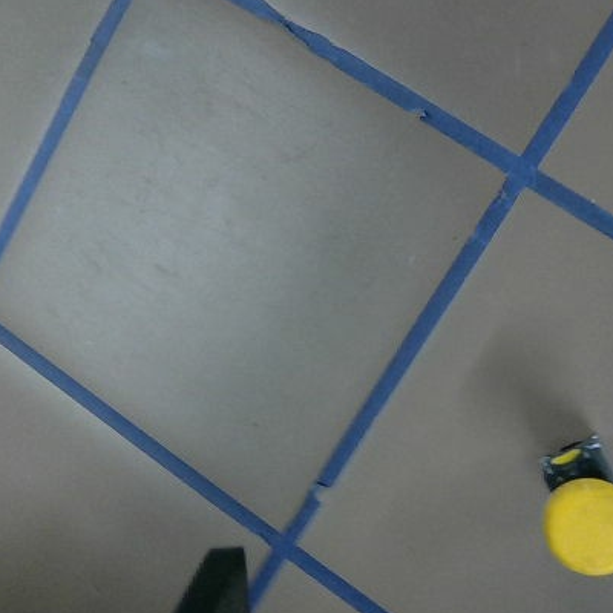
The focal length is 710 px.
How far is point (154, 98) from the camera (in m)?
0.392
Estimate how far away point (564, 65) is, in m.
0.341
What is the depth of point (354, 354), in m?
0.377
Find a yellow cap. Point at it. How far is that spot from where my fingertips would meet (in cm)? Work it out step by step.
Where the fingertips would meet: at (460, 565), depth ≈ 16.0 cm
Yellow cap: at (592, 521), depth ≈ 28.0 cm
Ahead = object depth - fingertip depth = 28.0 - 16.0 = 12.0 cm
Right of the fingertips ≈ 6.0 cm
Down from the fingertips ≈ 2.8 cm
Distance = √(ahead² + right² + down²) = √(12.0² + 6.0² + 2.8²) = 13.7 cm
